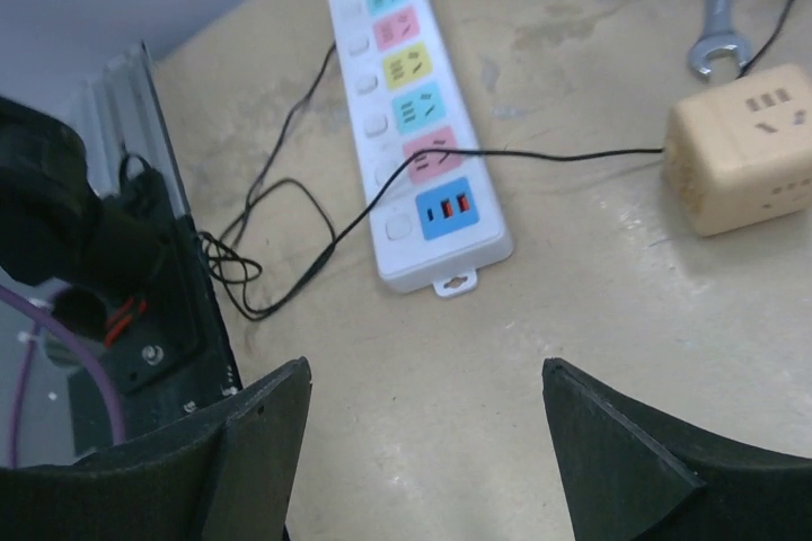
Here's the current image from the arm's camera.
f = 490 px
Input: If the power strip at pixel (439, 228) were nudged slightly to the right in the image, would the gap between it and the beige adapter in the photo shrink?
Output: yes
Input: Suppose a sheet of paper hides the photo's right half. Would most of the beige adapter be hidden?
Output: yes
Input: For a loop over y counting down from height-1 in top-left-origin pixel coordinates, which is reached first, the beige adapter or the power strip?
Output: the power strip
